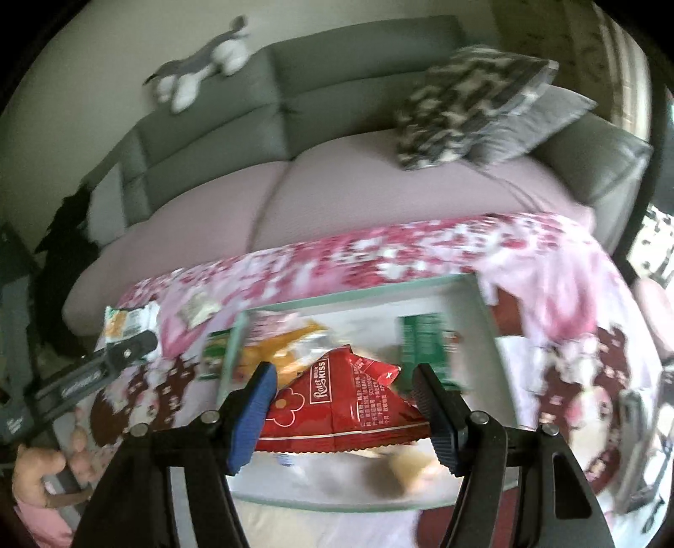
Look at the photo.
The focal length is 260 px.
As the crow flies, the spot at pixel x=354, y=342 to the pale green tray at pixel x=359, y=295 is 6 centimetres.
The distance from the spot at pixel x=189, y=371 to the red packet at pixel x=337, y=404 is 32 centimetres.
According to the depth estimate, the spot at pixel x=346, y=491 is 19 centimetres from the camera.
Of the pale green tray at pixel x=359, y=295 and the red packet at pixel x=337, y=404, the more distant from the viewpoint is the pale green tray.
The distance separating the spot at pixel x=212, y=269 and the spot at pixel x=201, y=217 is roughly 32 centimetres.
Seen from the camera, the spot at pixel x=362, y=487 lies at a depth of 19 centimetres.
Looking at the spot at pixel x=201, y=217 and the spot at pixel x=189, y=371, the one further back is the spot at pixel x=201, y=217.
